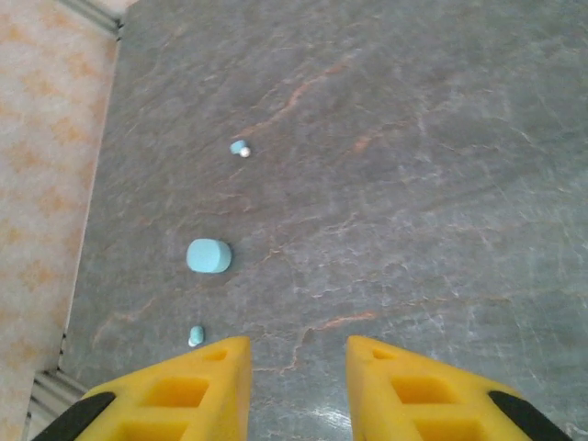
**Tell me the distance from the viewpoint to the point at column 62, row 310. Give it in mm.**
712 mm

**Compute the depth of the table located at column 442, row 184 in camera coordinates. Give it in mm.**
313 mm

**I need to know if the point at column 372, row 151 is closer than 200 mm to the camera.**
no

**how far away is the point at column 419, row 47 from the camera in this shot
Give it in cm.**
34.7 cm

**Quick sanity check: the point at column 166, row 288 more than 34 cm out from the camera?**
yes

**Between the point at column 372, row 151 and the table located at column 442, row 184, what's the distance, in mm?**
77 mm

